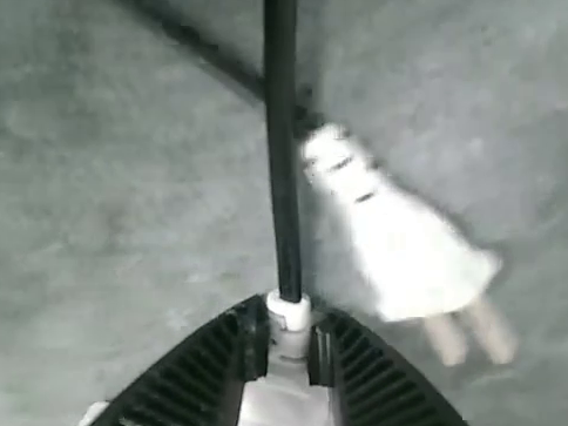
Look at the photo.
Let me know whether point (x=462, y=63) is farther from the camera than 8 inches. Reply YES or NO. NO
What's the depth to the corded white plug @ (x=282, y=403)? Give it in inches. 5.0
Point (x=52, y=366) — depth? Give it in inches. 5.6
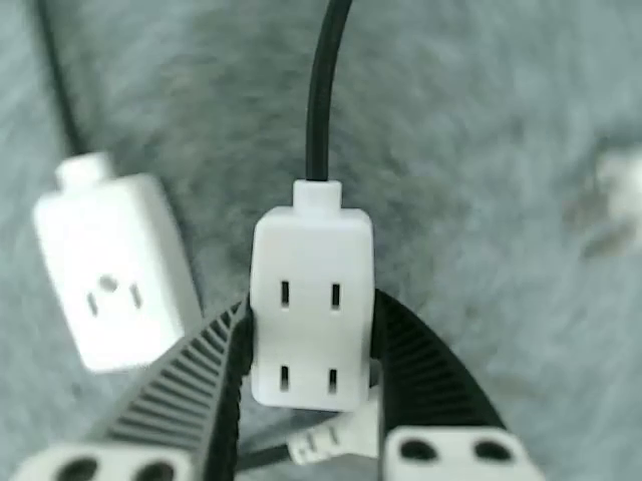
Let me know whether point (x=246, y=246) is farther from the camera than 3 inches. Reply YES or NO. YES
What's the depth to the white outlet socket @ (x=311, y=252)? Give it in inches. 4.3
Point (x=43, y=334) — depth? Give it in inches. 5.5
